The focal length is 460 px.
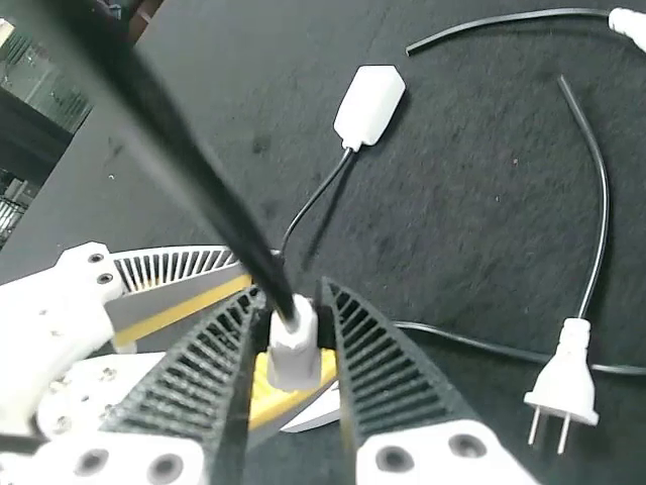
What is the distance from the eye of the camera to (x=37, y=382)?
13.1 centimetres

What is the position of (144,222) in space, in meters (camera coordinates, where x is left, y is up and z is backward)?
(0.156, 0.012, -0.416)

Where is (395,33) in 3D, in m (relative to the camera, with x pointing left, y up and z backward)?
(-0.057, 0.147, -0.336)

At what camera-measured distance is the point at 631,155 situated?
0.206 meters

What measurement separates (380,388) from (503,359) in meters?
0.129

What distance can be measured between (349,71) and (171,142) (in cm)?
30.6

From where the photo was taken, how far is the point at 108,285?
15.3 cm

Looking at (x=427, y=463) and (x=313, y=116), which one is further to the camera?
(x=313, y=116)

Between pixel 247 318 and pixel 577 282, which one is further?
pixel 577 282

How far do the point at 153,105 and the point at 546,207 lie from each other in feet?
0.665

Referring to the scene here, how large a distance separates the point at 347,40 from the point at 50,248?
1.242 ft

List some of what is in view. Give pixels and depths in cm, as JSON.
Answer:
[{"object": "white plug", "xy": [293, 349], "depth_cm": 11.5}, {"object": "loose two-prong plug", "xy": [564, 383], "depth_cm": 17.4}]

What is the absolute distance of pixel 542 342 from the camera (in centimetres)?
19.3

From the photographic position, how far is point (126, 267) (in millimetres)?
163

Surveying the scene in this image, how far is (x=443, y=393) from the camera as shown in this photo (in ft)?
0.292

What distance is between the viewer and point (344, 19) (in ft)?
1.250

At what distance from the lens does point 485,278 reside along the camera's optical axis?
0.717 ft

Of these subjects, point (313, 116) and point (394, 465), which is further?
point (313, 116)
